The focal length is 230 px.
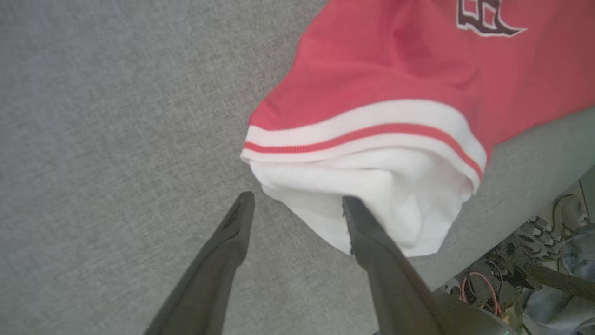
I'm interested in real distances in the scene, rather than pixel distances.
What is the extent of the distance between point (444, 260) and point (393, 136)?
127 millimetres

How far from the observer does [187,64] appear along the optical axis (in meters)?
0.103

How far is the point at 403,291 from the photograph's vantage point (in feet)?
0.200

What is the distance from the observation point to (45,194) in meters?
0.093

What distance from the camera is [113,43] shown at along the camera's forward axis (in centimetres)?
9.6

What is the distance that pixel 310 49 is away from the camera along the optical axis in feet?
0.338

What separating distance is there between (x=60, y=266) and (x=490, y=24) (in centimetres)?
26.2

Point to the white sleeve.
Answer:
(400, 195)

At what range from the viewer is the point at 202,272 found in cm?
6.4

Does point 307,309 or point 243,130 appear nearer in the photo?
point 243,130

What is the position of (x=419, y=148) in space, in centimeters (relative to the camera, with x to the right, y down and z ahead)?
(4.5, -1.1, 8.3)

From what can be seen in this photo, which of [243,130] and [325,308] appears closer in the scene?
[243,130]

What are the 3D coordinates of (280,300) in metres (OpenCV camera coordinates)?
(-0.009, 0.068, 0.124)

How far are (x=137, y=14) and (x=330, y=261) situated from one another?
155mm

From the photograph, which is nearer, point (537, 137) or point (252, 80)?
point (252, 80)

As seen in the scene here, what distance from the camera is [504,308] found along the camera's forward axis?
16.97 inches

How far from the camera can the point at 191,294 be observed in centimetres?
5.8

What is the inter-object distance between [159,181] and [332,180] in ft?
0.255
